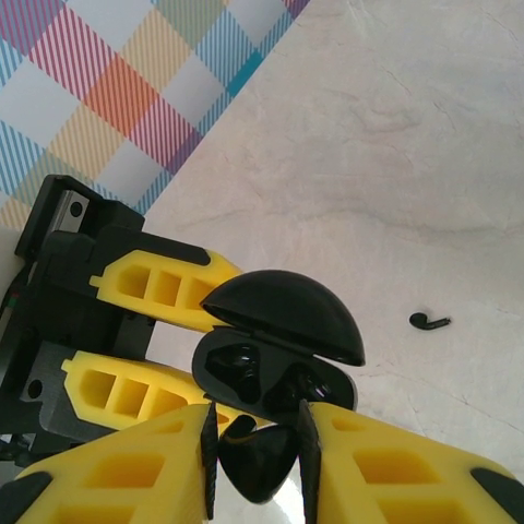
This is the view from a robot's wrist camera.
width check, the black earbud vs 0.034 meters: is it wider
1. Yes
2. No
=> 2.
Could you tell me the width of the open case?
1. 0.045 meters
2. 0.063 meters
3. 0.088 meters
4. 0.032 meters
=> 1.
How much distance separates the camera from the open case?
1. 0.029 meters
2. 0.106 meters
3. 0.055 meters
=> 2.
